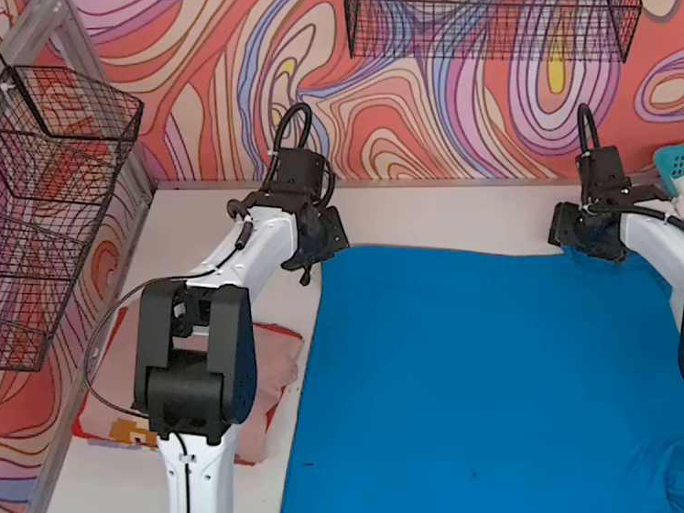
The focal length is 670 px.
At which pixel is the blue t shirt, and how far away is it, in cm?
(552, 398), 96.3 cm
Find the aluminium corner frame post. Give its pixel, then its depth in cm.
(86, 41), 103.0 cm
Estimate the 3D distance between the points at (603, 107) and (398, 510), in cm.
74.4
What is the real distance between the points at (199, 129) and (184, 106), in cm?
5.2
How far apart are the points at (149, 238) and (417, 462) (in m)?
0.643
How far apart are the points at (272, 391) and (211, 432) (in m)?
0.338
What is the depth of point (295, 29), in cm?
105.3
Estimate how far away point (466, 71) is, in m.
1.115
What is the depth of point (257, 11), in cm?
102.5
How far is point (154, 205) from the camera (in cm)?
121.8
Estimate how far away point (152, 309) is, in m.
0.589
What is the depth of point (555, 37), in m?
1.066
